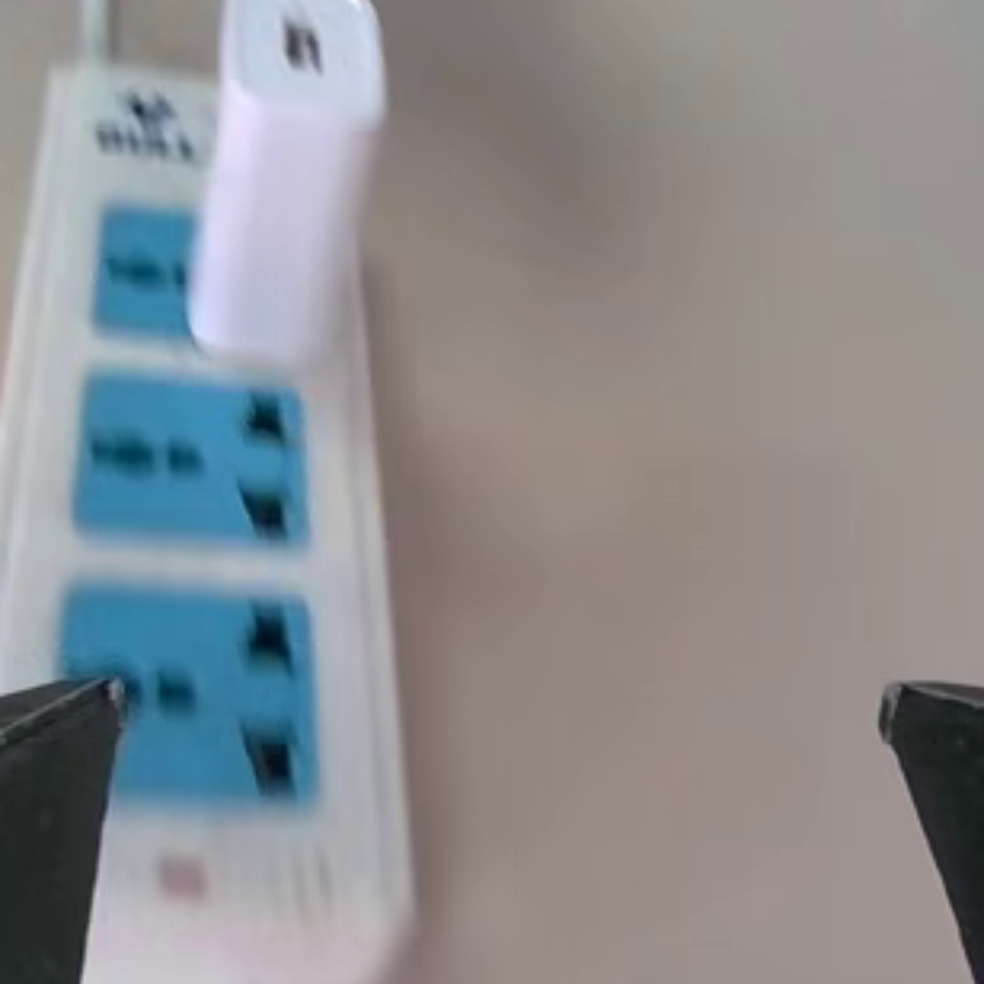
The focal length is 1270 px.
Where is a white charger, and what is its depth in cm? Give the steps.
Location: (298, 65)
Edges: (215, 157), (367, 175)
Size in pixels = √((367 − 215)² + (175 − 157)²) = 153 px
True size ≈ 2.4 cm
Distance = focal length × true size ÷ size in pixels = 1270 × 2.4 ÷ 153 = 19.9 cm
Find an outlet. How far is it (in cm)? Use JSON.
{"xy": [218, 669], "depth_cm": 18.6}
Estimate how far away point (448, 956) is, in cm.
19.7
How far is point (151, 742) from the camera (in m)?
0.176
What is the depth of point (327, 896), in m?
0.172
